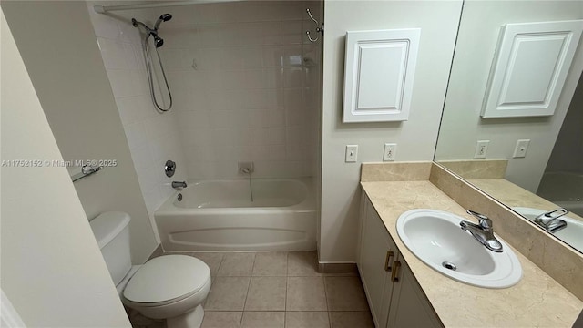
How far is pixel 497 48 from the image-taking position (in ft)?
3.57

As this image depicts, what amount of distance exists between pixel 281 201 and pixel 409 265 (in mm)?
1854

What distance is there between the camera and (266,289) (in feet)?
5.57

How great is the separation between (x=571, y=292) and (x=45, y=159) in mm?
1476

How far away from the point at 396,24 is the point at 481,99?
0.59m

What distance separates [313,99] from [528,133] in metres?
1.59

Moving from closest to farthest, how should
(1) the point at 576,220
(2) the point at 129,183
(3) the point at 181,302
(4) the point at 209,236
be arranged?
(1) the point at 576,220 < (3) the point at 181,302 < (2) the point at 129,183 < (4) the point at 209,236

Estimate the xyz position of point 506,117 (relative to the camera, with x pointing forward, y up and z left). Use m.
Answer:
(1.06, 0.22, -1.00)

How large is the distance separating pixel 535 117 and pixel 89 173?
230 cm

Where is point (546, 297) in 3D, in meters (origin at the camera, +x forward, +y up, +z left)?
(0.71, -0.42, -0.79)

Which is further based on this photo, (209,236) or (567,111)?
(209,236)

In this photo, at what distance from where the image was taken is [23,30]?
111cm

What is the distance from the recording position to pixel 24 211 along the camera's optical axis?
1.38ft

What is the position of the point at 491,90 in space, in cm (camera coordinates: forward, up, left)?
(112, 36, -99)

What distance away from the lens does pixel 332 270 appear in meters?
1.79

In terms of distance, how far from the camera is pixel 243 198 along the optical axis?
2674 millimetres

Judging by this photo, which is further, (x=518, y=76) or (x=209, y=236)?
(x=209, y=236)

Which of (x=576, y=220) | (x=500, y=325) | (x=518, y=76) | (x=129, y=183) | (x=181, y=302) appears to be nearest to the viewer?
(x=500, y=325)

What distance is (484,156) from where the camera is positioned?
1156 millimetres

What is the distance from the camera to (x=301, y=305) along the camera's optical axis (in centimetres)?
156

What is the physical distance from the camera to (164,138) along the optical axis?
214cm

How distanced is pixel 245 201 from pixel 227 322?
1.33 metres

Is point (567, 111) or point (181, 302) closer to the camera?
point (567, 111)
